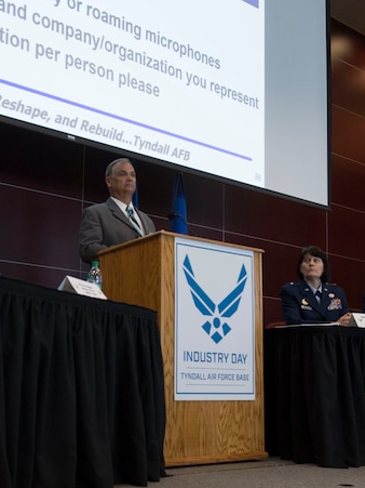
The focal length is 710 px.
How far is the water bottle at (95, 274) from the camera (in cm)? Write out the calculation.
Edge pixels: (97, 260), (97, 286)
Real size ~ 10.7 cm
Size in the image = 286 - 260 = 26 px
Distance from the camera = focal length * real size / size in the image = 710 * 10.7 / 26 = 292.2 cm
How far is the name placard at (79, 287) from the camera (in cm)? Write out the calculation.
Edge pixels: (58, 287), (107, 297)
Real size ~ 15.1 cm
Size in the image = sqrt((107 - 58)**2 + (297 - 287)**2) = 50 px
Distance from the camera = focal length * real size / size in the image = 710 * 15.1 / 50 = 214.4 cm
